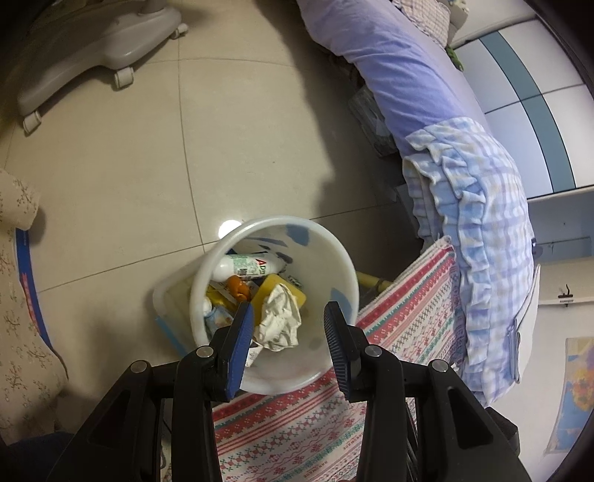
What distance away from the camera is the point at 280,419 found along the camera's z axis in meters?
0.205

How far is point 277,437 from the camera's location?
0.636 ft

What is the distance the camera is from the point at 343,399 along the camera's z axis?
23.7cm

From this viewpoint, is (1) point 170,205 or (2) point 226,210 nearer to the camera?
(1) point 170,205

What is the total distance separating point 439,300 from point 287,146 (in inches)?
21.28

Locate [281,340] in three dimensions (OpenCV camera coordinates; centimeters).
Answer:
(-1.1, 10.9, 26.7)

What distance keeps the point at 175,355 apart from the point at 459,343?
65.0 cm

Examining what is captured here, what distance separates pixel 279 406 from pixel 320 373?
0.061m

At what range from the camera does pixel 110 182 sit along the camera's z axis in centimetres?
38.2

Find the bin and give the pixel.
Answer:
[345, 267]

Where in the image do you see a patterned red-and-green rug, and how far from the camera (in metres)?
[297,426], 0.205 metres

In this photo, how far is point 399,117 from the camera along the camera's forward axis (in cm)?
45.9

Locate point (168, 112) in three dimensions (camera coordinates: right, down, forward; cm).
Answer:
(-30.7, -35.1, 44.9)

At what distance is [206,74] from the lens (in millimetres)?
500

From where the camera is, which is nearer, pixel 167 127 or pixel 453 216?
pixel 453 216

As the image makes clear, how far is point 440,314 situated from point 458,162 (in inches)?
11.54

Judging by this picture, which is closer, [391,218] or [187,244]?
[187,244]

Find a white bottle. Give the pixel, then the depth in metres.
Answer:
(244,267), 0.313 metres

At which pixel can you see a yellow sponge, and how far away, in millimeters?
(290, 292), 274 millimeters

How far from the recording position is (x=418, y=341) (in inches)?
12.57

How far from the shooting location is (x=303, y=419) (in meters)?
0.210
